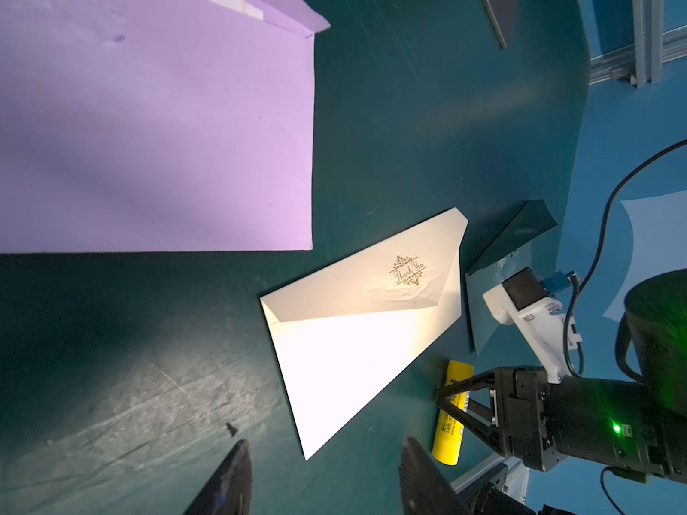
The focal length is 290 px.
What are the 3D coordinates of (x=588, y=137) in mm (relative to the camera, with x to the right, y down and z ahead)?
(469, -214, 597)

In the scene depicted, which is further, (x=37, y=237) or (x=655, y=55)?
(x=655, y=55)

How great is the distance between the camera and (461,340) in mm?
324

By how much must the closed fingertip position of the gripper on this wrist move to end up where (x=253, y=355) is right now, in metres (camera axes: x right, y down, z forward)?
(-0.043, -0.006, 0.058)

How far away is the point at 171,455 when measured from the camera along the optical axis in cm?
12.4

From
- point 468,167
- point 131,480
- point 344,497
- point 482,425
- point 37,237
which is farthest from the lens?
point 468,167

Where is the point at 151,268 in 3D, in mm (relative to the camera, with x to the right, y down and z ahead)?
(-80, 5, 115)

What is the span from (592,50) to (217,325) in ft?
2.629

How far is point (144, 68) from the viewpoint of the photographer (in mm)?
109

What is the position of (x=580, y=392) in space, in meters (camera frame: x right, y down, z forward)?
(0.182, 0.097, 0.227)

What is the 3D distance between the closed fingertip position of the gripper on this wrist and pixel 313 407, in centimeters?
9.6

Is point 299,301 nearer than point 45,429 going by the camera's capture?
No

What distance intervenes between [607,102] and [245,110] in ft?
2.414

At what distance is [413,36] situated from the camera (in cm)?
22.0

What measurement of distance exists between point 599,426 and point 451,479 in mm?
198

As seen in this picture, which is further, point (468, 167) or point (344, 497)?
point (468, 167)

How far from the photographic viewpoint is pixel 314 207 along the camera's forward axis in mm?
170

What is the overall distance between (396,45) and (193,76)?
147 millimetres

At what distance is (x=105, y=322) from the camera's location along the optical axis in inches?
4.14

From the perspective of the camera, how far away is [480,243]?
0.332 m

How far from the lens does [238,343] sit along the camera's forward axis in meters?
0.143

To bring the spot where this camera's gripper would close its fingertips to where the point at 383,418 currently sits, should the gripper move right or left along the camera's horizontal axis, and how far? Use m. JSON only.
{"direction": "right", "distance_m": 0.038}

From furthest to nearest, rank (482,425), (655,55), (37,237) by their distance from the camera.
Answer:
(655,55) → (482,425) → (37,237)

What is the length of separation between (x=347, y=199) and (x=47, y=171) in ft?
0.456

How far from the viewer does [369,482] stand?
23.0 centimetres

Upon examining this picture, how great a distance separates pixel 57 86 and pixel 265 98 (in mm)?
78

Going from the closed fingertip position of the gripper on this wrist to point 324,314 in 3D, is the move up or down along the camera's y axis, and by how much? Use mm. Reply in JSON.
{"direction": "up", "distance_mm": 21}
